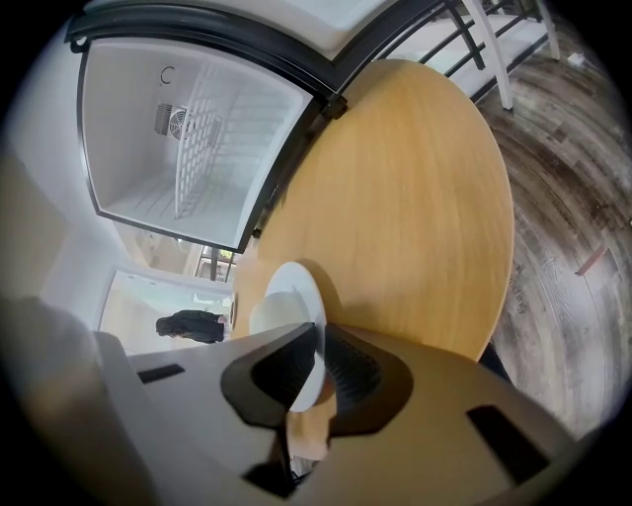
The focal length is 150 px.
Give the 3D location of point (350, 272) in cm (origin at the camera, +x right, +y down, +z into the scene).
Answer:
(2.1, 1.5, 10.4)

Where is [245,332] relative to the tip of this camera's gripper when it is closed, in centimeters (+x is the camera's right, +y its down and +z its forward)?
(-17.7, 14.7, 21.4)

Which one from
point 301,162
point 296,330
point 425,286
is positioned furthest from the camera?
point 301,162

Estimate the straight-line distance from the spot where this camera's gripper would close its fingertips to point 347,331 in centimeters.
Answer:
3.0

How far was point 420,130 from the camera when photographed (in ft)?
0.241

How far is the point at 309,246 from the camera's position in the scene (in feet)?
0.517

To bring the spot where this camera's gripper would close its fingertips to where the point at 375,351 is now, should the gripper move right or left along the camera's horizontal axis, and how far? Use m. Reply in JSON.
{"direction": "right", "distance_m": 0.035}

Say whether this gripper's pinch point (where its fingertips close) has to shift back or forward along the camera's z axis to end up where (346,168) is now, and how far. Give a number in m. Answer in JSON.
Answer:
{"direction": "forward", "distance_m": 0.028}

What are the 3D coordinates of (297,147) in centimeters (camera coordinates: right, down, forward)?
(-3.8, -17.7, 22.4)

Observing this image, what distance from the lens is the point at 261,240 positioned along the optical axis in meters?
0.356

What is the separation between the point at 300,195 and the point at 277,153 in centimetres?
9.1

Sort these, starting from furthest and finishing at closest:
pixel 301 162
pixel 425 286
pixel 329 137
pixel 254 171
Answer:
pixel 254 171, pixel 301 162, pixel 329 137, pixel 425 286

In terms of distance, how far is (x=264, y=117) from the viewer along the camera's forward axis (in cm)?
29.4

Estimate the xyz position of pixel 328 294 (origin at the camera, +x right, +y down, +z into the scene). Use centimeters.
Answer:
(0.7, 3.7, 12.7)

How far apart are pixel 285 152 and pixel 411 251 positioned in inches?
9.69

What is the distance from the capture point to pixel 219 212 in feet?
1.244

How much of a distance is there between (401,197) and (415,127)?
5.7 centimetres

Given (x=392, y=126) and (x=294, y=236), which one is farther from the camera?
(x=294, y=236)

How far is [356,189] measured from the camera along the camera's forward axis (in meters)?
0.116

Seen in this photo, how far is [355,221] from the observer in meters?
0.110

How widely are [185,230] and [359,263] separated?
419 millimetres

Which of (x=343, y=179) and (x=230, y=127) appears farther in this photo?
(x=230, y=127)

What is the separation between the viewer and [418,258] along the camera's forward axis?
67mm

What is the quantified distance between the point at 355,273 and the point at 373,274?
0.047ft

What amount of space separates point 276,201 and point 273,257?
0.465ft

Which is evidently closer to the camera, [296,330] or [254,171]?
[296,330]

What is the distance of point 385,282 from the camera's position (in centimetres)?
8.0
